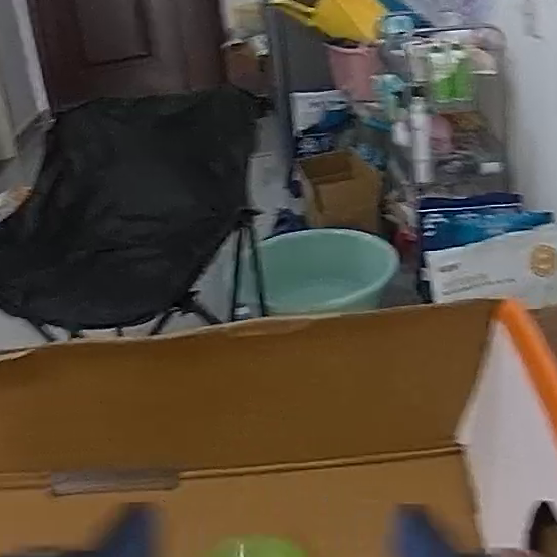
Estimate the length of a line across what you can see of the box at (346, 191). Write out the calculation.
Real span ≈ 21.6 cm
Endpoints: (302, 191), (380, 191)
Span in the image = 380 - 302 = 78 px
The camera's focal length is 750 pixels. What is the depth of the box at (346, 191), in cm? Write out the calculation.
Distance = focal length × real span / span in the image = 750 × 21.6 / 78 = 207.7 cm
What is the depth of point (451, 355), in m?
0.270
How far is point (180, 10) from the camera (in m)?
4.059
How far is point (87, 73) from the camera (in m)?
4.220
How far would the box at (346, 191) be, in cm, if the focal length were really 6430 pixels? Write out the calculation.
Distance = focal length × real span / span in the image = 6430 × 21.6 / 78 = 1780.6 cm
